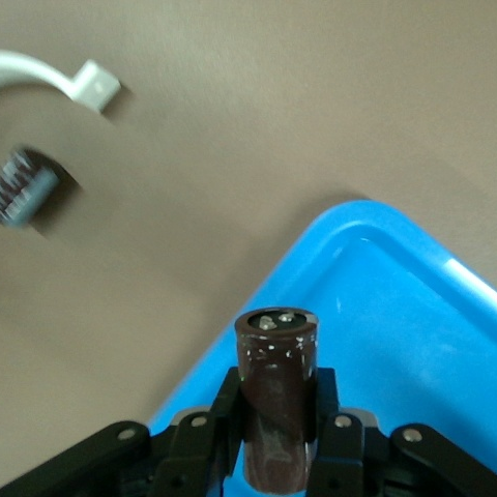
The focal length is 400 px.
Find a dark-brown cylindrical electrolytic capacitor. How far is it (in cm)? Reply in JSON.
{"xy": [278, 400], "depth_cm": 13.2}
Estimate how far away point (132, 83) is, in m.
0.260
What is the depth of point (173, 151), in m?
0.263
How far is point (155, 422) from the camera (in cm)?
25.2
